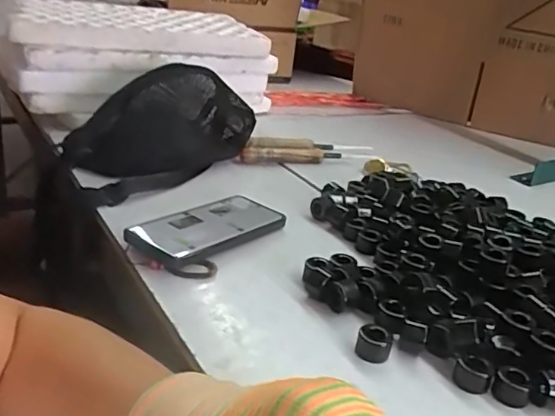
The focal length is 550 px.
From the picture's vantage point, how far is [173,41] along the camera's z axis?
33.42 inches

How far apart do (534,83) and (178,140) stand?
698 mm

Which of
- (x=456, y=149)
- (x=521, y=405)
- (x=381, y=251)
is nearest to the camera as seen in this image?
(x=521, y=405)

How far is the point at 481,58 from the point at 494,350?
2.585 feet

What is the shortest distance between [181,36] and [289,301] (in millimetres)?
543

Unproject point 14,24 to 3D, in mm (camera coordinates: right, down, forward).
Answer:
(-367, -256, 766)

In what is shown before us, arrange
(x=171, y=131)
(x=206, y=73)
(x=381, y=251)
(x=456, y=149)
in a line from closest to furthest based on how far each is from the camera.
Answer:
(x=381, y=251) → (x=171, y=131) → (x=206, y=73) → (x=456, y=149)

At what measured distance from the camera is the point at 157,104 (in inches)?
27.55

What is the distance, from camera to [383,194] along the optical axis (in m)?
0.636

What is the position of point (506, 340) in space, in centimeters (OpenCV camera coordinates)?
(17.8, 10.3, 42.5)

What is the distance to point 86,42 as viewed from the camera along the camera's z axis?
2.609ft

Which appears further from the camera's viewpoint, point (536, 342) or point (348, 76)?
point (348, 76)

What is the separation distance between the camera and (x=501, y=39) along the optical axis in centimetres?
97.7

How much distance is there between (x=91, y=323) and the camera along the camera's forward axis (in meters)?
0.342

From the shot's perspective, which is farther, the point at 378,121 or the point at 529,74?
the point at 378,121

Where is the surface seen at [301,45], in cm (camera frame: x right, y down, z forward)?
(7.3, -50.3, 170.1)

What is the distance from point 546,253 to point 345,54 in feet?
3.519

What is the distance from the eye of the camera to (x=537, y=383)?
39.8cm

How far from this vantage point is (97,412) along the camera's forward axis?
0.273 meters

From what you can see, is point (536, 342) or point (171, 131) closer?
point (536, 342)

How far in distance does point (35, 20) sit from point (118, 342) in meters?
0.629

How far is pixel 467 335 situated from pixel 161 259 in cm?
26.7

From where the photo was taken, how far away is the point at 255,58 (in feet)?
2.929
